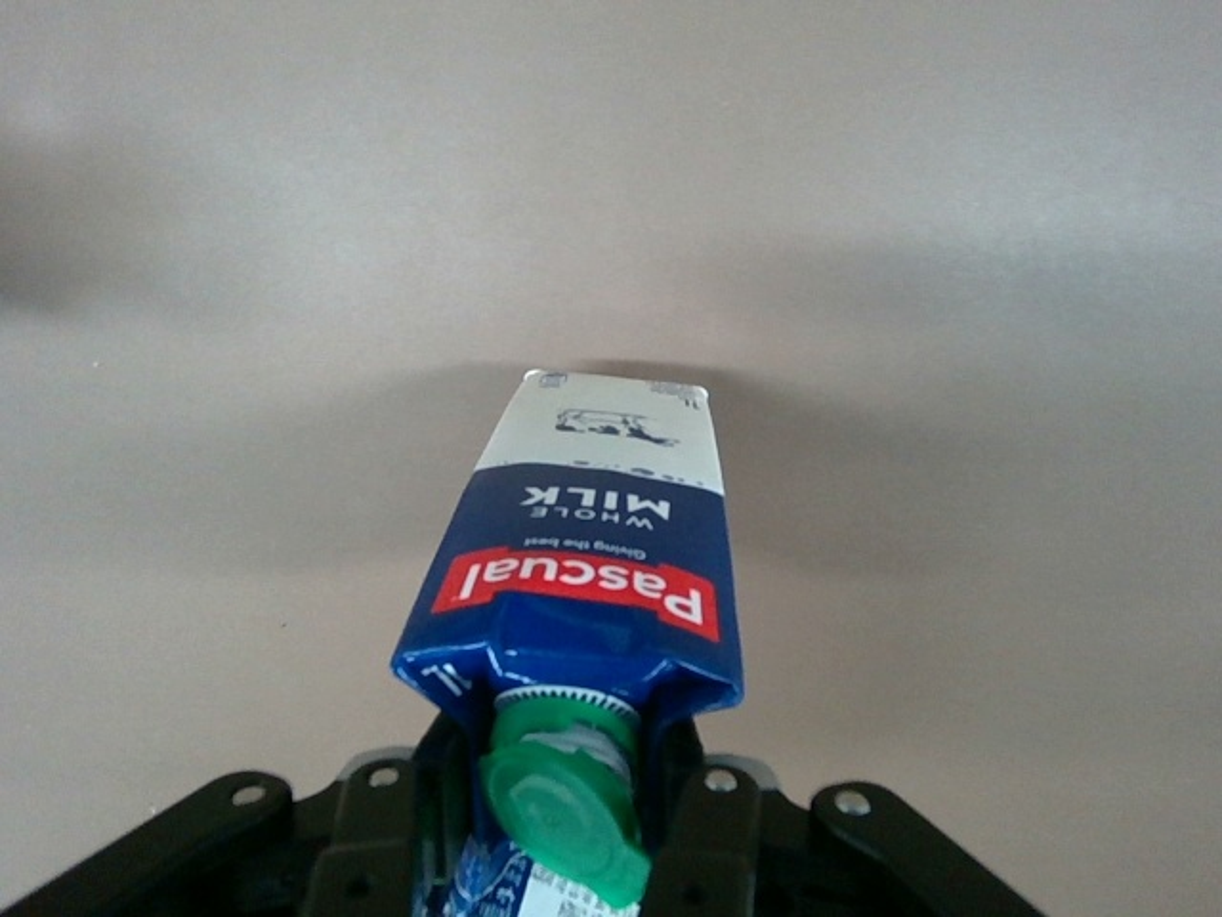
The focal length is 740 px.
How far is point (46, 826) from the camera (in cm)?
43.6
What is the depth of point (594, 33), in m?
0.32
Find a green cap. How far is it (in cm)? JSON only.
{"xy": [562, 803], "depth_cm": 12.7}
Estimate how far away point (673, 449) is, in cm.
21.4
